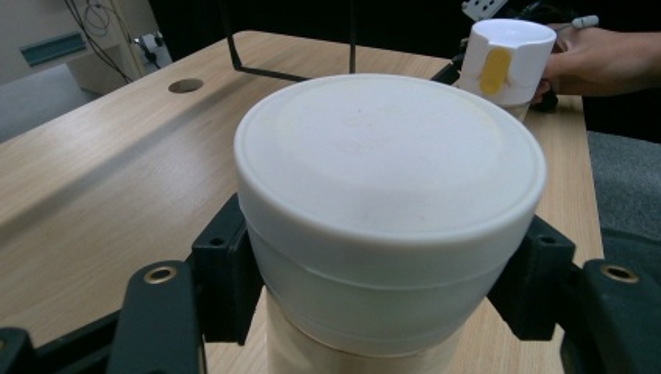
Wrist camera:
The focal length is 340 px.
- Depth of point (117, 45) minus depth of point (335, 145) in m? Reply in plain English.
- The distance from the camera to point (117, 45) exceeds that to point (335, 145) by 1.338 metres.
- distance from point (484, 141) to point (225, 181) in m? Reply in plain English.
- The Euclidean distance from point (484, 141) to point (225, 181) measures 0.306 metres.
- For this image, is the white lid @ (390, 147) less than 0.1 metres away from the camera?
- yes
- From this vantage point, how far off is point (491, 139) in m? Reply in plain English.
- In camera coordinates, point (491, 139) has a depth of 0.070 metres.
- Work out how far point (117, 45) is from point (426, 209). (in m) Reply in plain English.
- The actual distance between point (117, 45) and point (426, 209) is close to 1.732 metres.
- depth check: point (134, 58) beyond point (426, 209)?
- yes
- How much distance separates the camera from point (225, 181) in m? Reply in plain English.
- Point (225, 181) lies at roughly 0.343 metres from the camera.
